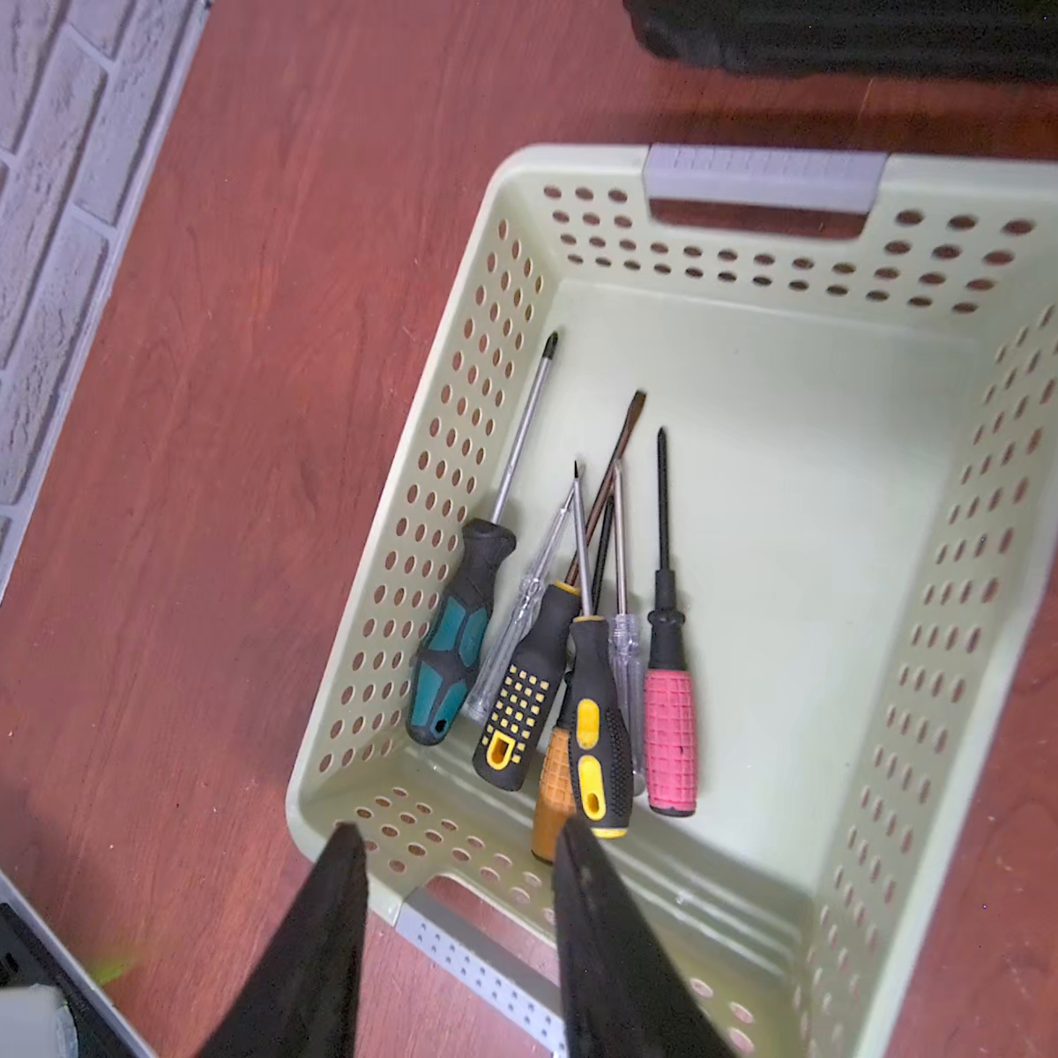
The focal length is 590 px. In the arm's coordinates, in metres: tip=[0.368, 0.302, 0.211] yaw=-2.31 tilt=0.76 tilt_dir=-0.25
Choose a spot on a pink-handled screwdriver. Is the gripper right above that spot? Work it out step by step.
Pink-handled screwdriver: pixel (668, 724)
Where the gripper would land: (646, 724)
Error right in the picture ≈ 0.010 m
Error up in the picture ≈ 0.001 m
Picture right, in the arm's axes = (cos(yaw), sin(yaw)) = (cos(-2.31), sin(-2.31)) = (-0.674, -0.739)
Picture up, in the arm's axes = (-sin(yaw), cos(yaw)) = (0.739, -0.674)
Move = error right * picture right + error up * picture up = 0.010 * (-0.674, -0.739) + 0.001 * (0.739, -0.674) = (-0.006, -0.008) m
New position = tip + move = (0.368, 0.302) + (-0.006, -0.008) = (0.362, 0.294) m
Distance to move = sqrt((-0.006)^2 + (-0.008)^2) = 0.010 m
Lined up (within 0.02 m)? 0.010 < 0.02, so yes
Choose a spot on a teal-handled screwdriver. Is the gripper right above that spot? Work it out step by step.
Teal-handled screwdriver: pixel (459, 642)
Where the gripper would land: (646, 724)
Error right in the picture ≈ -0.086 m
Error up in the picture ≈ 0.032 m
Picture right, in the arm's axes = (cos(yaw), sin(yaw)) = (cos(-2.31), sin(-2.31)) = (-0.674, -0.739)
Picture up, in the arm's axes = (-sin(yaw), cos(yaw)) = (0.739, -0.674)
Move = error right * picture right + error up * picture up = -0.086 * (-0.674, -0.739) + 0.032 * (0.739, -0.674) = (0.082, 0.042) m
New position = tip + move = (0.368, 0.302) + (0.082, 0.042) = (0.450, 0.344) m
Distance to move = sqrt(0.082^2 + 0.042^2) = 0.092 m
Lined up (within 0.02 m)? 0.092 >= 0.02, so no
